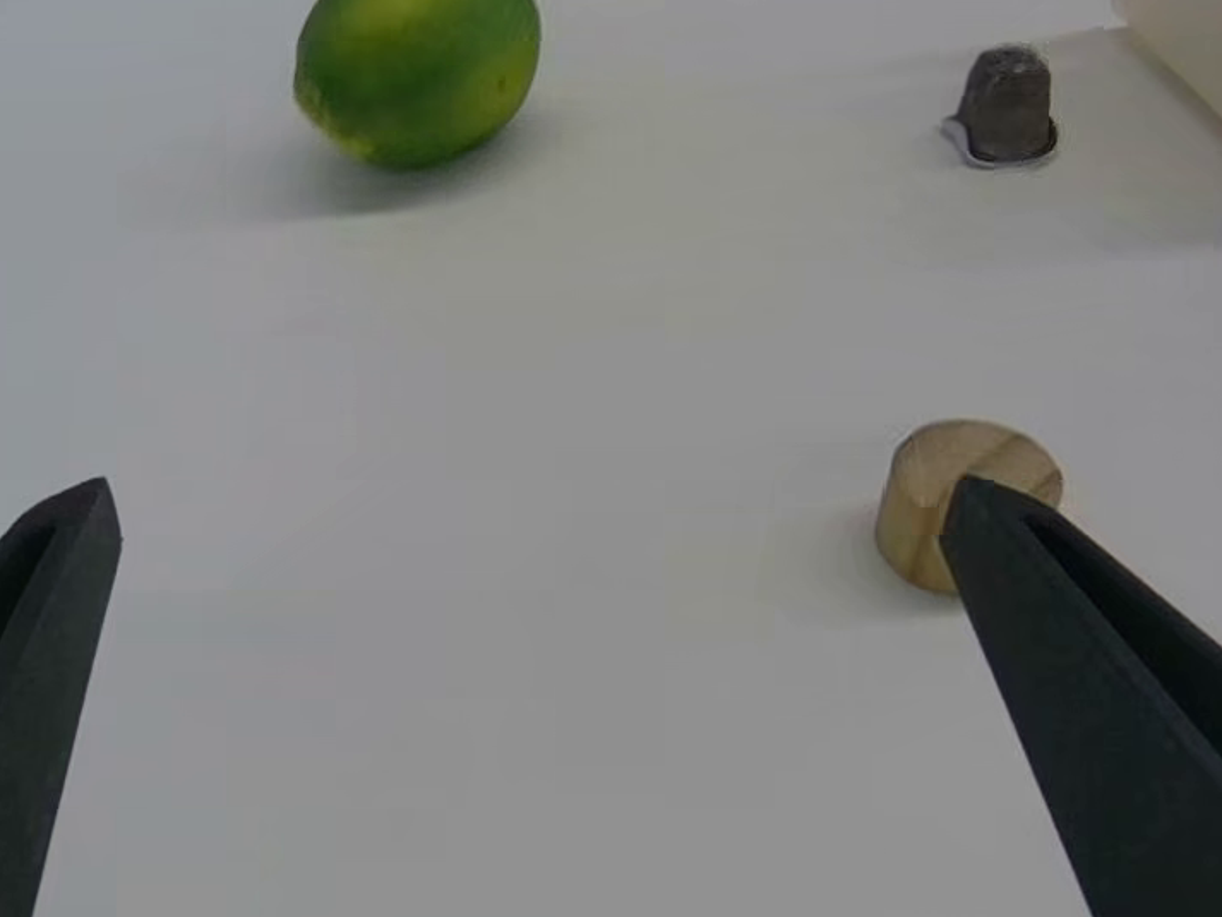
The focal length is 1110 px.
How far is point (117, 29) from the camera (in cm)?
49.6
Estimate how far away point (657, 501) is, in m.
0.252
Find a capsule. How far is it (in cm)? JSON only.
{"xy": [1005, 105], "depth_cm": 32.8}
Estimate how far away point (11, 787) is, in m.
0.087
